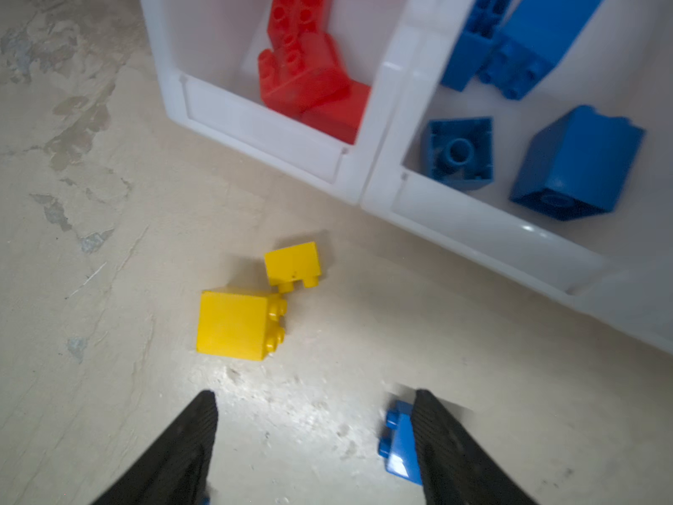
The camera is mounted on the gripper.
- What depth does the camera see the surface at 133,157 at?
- 18.9cm
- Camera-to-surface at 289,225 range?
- 18.2cm
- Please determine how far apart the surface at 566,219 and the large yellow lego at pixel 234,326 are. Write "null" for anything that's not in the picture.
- 18.8cm
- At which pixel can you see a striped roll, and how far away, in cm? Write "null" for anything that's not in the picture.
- null
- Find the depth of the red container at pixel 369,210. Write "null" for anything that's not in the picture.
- null
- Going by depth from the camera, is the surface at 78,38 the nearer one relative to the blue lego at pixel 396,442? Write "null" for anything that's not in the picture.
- Nope
